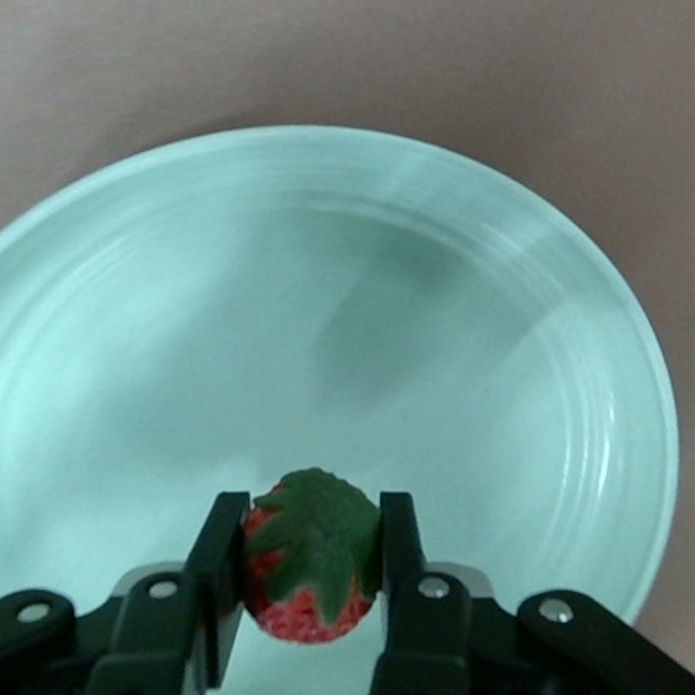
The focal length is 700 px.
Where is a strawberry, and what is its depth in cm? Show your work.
Location: (306, 569)
Opposite edges: (312, 469), (312, 643)
Span in the image = 643 - 469 = 174 px
Real span ~ 3.3 cm
Distance from the camera = focal length * real span / span in the image = 700 * 3.3 / 174 = 13.3 cm
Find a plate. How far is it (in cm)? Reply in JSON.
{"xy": [44, 368], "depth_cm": 16.8}
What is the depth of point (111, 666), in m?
0.090
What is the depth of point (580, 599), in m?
0.111
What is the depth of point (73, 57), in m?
0.158
